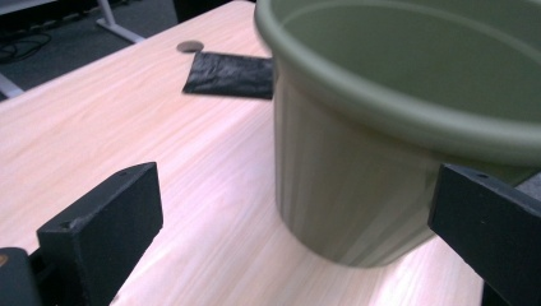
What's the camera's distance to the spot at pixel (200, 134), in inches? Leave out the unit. 14.3
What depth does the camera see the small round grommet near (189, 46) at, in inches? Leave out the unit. 20.1
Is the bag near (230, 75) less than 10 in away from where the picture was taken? Nope
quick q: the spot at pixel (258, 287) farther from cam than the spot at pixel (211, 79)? Nope
